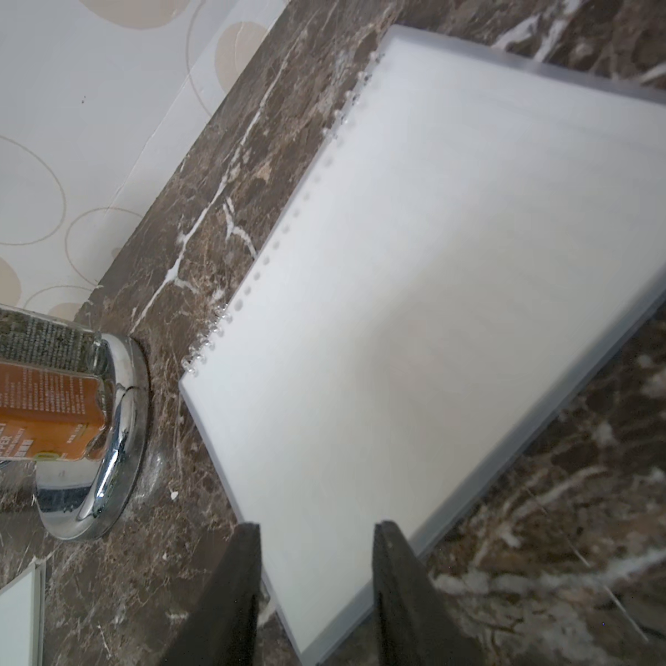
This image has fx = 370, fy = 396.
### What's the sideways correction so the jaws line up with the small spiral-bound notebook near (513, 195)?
Right: 7.2 centimetres

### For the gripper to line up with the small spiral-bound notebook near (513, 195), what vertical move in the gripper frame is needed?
Up: 6.8 centimetres

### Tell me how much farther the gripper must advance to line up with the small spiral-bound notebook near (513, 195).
7.9 centimetres

